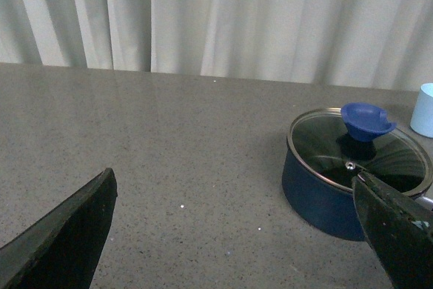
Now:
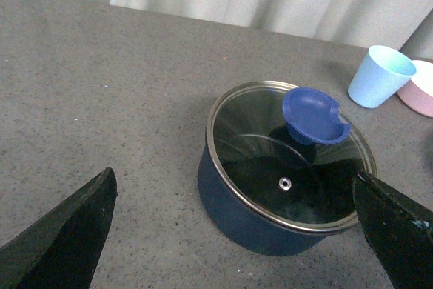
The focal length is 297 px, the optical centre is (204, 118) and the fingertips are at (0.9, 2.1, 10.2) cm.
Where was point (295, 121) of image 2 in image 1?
[351, 120]
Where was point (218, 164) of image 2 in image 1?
[297, 157]
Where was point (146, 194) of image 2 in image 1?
[243, 194]
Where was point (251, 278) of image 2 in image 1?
[334, 255]
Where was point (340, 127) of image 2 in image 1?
[388, 125]
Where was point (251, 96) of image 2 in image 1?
[318, 121]
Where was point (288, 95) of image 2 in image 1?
[344, 107]
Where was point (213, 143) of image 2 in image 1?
[293, 144]
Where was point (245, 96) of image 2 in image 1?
[313, 121]
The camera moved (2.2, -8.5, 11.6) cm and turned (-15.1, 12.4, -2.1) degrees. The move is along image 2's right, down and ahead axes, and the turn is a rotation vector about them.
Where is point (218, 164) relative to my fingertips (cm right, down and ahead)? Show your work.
Match in image 1: (297, 157)
Lens distortion: small
Corrected for the turn = (297, 157) rotated by (15.1, -12.4, 2.1) degrees = (230, 80)
Parallax in y = 80 - 164 = -84 px
Pixels from centre = 80 - 118 = -38 px
Depth = (focal length × move down - pixels from centre × move ahead) / parallax = (297 × (-8.5) - (-38) × 11.6) / (-84) = (-2524.5 - (-440.8)) / (-84) = -2083.7 / (-84) = 24.8 cm
Right of the camera = (x - centre x) × depth / focal length = (218 - 204) × 24.8 / 297 = 1.2 cm
Down from the camera = (y - centre y) × depth / focal length = (164 - 118) × 24.8 / 297 = 3.8 cm
From the fingertips = (right, down, depth) - fingertips = (1.2, 3.8, 24.8) - (0.9, 2.1, 10.2) = (0.3, 1.7, 14.6) cm
Would the fingertips close on that exact spot? no
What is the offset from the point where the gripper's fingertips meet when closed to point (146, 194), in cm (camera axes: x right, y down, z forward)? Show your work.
Match in image 1: (243, 194)
Lens distortion: small
Corrected for the turn = (243, 194) rotated by (15.1, -12.4, 2.1) degrees = (177, 114)
Parallax in y = 114 - 194 = -80 px
Pixels from centre = 114 - 118 = -4 px
Depth = (focal length × move down - pixels from centre × move ahead) / parallax = (297 × (-8.5) - (-4) × 11.6) / (-80) = (-2524.5 - (-46.4)) / (-80) = -2478.1 / (-80) = 31.0 cm
Right of the camera = (x - centre x) × depth / focal length = (146 - 204) × 31.0 / 297 = -6.1 cm
Down from the camera = (y - centre y) × depth / focal length = (194 - 118) × 31.0 / 297 = 7.9 cm
From the fingertips = (right, down, depth) - fingertips = (-6.1, 7.9, 31.0) - (0.9, 2.1, 10.2) = (-7.0, 5.8, 20.8) cm
Would the fingertips close on that exact spot? no
